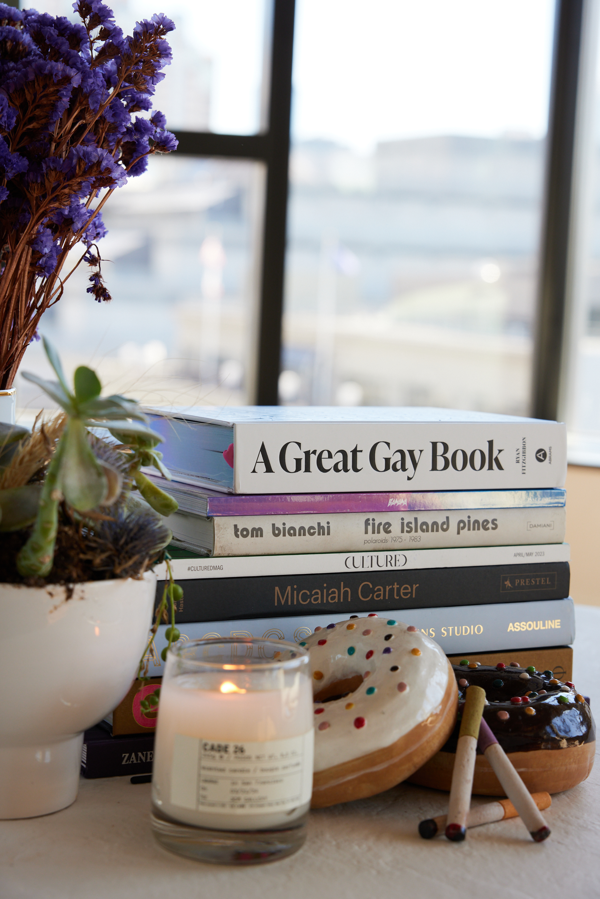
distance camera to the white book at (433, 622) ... 920 mm.
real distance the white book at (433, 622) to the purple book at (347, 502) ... 108 mm.
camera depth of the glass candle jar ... 700 mm.
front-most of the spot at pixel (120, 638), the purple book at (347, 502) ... The spot at pixel (120, 638).
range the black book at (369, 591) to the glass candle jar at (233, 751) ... 230 mm.
